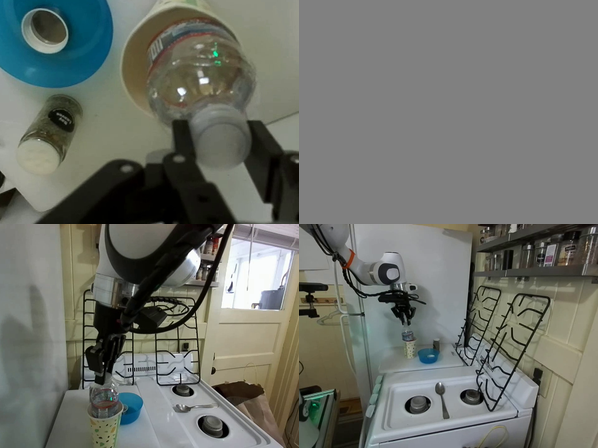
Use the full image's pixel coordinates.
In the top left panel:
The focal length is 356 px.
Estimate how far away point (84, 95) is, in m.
0.39
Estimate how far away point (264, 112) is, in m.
0.38
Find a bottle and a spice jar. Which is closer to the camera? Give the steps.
Bottle: at (200, 73), depth: about 18.3 cm
Spice jar: at (52, 132), depth: about 33.1 cm
Compare the depths: 18.3 < 33.1
Answer: bottle
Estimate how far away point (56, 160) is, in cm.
32.3
